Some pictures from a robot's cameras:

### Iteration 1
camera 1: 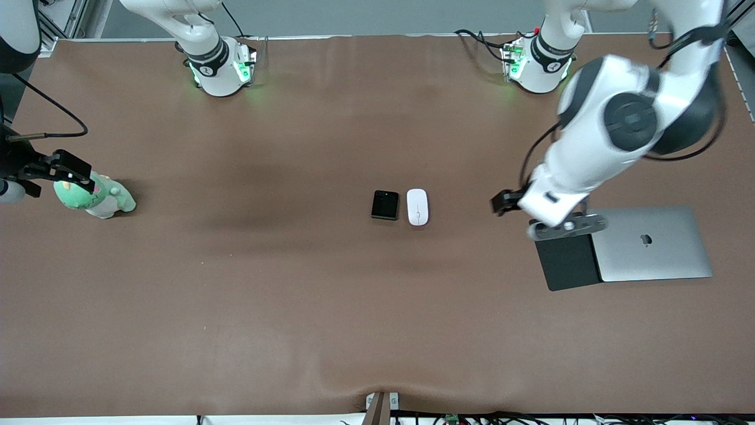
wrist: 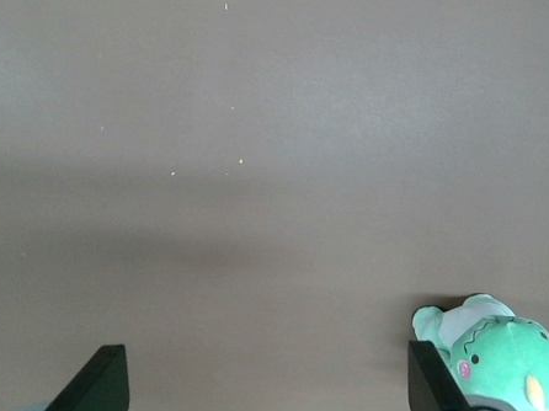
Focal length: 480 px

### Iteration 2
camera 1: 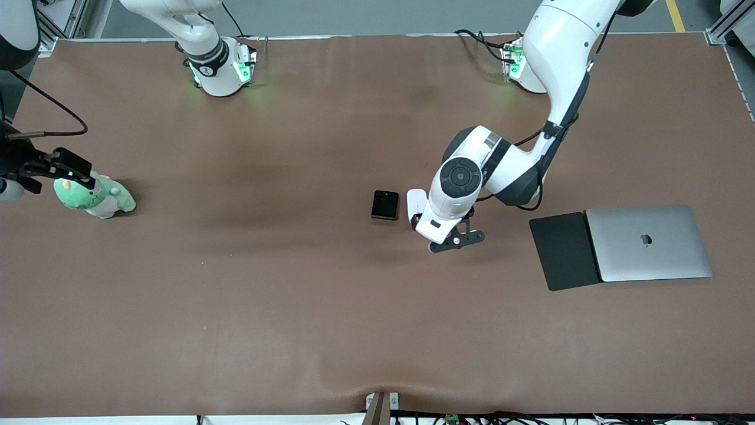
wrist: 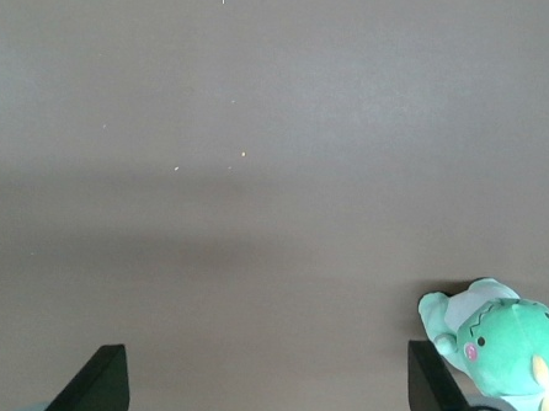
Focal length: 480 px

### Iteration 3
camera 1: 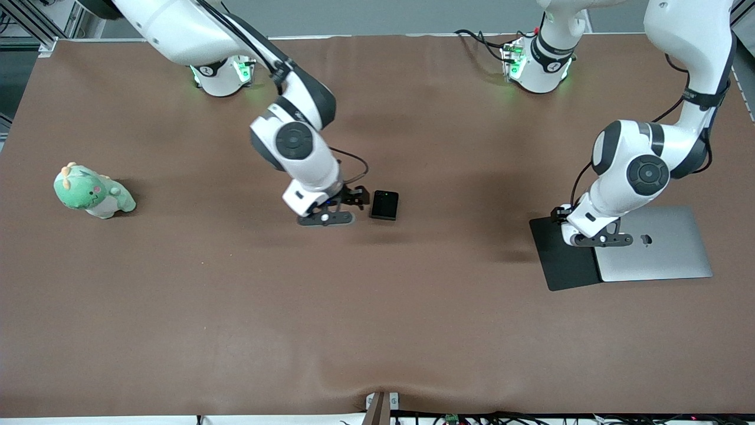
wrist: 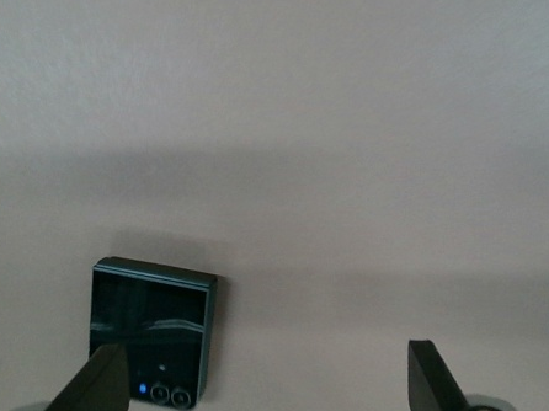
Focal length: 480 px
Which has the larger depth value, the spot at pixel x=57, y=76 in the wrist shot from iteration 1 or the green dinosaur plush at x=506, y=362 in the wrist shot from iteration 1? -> the spot at pixel x=57, y=76 in the wrist shot from iteration 1
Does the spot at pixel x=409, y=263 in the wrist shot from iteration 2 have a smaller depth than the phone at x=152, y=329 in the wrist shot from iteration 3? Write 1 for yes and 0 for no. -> 0
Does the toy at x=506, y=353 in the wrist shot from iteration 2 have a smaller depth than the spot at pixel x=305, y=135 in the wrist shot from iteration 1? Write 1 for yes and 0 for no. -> 1
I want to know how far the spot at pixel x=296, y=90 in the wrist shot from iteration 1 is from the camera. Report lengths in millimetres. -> 548 millimeters
